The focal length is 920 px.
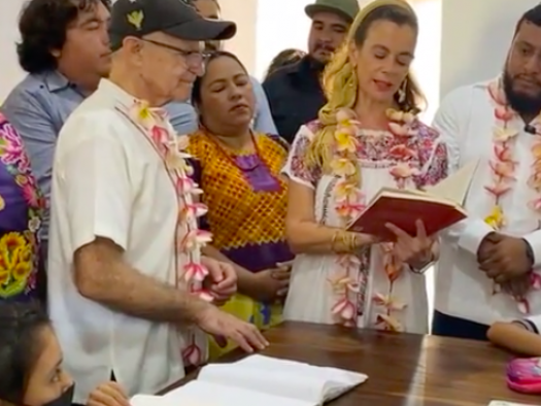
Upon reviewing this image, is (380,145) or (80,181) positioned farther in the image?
(380,145)

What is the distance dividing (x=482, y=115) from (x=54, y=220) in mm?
1299

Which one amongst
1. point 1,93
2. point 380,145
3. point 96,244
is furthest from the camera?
point 1,93

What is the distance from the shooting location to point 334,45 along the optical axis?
139 inches

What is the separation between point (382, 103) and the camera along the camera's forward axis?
227 centimetres

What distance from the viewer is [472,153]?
257 cm

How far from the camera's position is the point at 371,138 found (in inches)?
88.6

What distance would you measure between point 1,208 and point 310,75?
6.00 feet

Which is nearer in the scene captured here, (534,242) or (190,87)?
(190,87)

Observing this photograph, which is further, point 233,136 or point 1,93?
point 1,93

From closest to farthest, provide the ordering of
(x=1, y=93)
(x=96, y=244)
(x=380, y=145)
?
(x=96, y=244)
(x=380, y=145)
(x=1, y=93)

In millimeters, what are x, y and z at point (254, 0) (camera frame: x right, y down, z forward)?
(-79, -966, 4392)

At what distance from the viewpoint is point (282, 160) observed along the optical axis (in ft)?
8.57

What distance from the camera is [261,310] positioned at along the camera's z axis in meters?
2.40

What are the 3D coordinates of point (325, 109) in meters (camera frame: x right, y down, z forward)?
(0.14, -0.23, 2.30)

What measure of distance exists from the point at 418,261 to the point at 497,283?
49 cm

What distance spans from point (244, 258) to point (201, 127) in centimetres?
38

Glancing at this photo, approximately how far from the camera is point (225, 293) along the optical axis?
6.72 ft

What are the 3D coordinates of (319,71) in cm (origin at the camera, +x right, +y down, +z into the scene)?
(19, -50, 351)

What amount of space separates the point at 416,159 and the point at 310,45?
1436 mm

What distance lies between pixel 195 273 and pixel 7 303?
1.46ft

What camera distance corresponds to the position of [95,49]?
242 centimetres

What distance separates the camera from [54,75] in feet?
7.96
